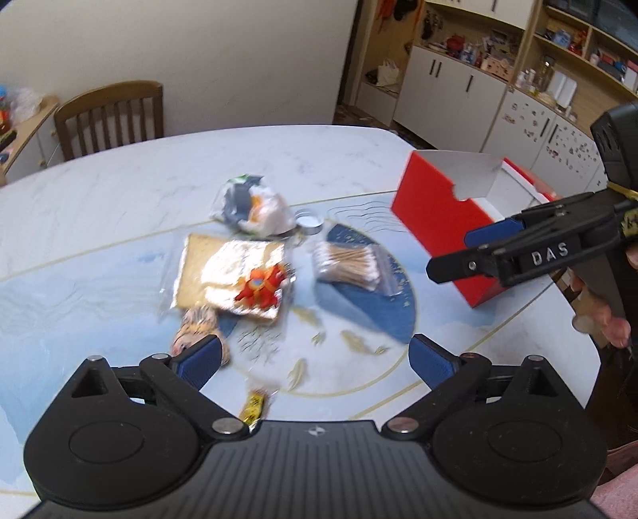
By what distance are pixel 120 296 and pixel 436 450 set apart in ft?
1.08

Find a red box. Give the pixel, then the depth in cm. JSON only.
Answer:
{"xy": [443, 224], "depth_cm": 36.4}

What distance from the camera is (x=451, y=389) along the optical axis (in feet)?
0.24

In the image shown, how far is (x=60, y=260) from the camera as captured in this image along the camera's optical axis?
28.6cm

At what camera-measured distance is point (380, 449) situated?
2.03 inches

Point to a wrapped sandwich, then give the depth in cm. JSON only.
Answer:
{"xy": [223, 276], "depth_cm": 27.5}

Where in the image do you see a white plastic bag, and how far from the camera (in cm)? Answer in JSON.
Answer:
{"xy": [255, 206], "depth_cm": 32.5}

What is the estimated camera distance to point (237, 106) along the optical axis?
3.717ft

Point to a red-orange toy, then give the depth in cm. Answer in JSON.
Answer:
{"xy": [261, 286], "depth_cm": 26.3}

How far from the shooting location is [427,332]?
1.021ft

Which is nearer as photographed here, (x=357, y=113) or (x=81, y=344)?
(x=81, y=344)

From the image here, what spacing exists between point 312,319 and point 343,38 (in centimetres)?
136.2

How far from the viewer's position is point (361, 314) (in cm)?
31.5

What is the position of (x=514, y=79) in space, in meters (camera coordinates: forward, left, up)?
(1.385, -1.346, 1.264)

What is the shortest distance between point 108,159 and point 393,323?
574 mm

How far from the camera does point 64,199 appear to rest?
363 mm

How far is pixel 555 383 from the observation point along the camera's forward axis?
6.4cm

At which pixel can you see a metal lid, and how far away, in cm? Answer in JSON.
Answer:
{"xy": [309, 224], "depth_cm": 39.5}

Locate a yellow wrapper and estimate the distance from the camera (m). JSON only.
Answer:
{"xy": [253, 407], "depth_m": 0.215}

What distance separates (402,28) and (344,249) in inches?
115.92

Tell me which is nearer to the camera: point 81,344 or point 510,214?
point 81,344

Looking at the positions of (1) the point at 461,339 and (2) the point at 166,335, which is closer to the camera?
(2) the point at 166,335

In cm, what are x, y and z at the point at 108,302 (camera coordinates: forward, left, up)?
(26.7, 22.6, -3.9)
